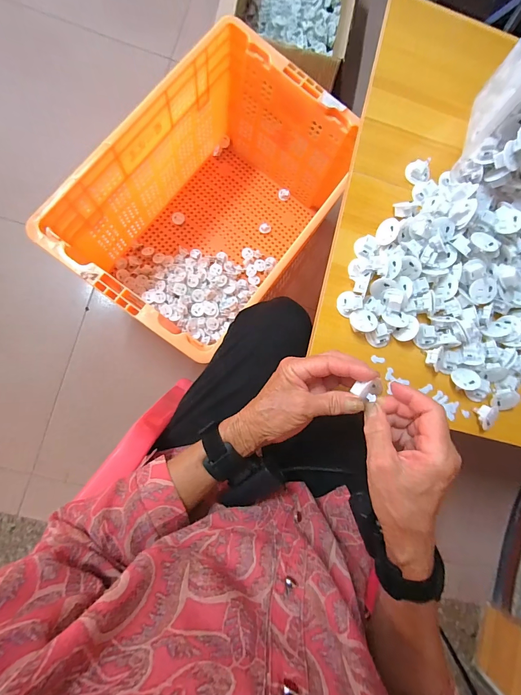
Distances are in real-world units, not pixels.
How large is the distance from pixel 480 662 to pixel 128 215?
4.887ft

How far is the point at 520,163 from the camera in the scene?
0.374 metres

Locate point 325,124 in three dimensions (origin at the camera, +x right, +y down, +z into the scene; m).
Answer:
(0.138, -0.473, 0.671)

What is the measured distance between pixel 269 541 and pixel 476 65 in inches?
26.16

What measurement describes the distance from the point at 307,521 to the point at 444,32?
2.211ft

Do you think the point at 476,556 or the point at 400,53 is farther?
the point at 476,556

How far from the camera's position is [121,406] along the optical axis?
2.852 feet

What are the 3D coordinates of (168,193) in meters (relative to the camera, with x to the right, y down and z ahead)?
(-0.241, -0.407, 0.837)

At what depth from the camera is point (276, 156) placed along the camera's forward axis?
82.3 centimetres

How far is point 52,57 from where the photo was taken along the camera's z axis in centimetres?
87.7

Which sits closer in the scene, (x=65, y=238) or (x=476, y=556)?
(x=65, y=238)

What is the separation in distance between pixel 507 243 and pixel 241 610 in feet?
1.626

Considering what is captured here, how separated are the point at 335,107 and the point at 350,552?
78.1 centimetres

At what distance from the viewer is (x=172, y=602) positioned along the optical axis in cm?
23.0

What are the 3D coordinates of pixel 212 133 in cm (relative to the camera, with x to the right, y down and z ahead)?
(-12.7, -57.1, 84.7)

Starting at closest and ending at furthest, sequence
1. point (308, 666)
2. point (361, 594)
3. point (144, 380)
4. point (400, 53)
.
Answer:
1. point (308, 666)
2. point (361, 594)
3. point (400, 53)
4. point (144, 380)

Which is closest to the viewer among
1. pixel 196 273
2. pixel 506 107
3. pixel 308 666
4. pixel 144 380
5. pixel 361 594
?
pixel 308 666

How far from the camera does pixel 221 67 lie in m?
0.692

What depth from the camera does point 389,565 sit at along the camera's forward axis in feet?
0.949

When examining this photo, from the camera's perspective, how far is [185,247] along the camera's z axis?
0.866 m

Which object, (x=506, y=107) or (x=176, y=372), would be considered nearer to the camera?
(x=506, y=107)

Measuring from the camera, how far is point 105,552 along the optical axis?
29.3 cm

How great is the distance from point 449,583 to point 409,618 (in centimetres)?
92.4
